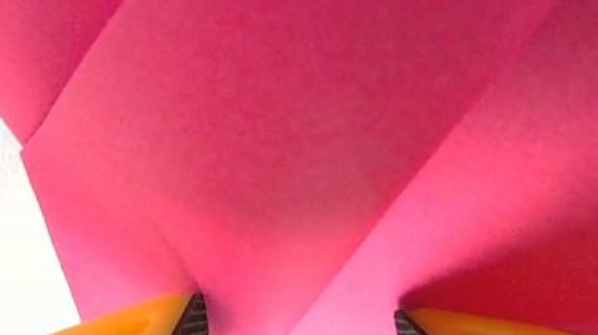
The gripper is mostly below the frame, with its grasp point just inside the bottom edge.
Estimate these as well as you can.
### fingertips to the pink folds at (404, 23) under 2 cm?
No

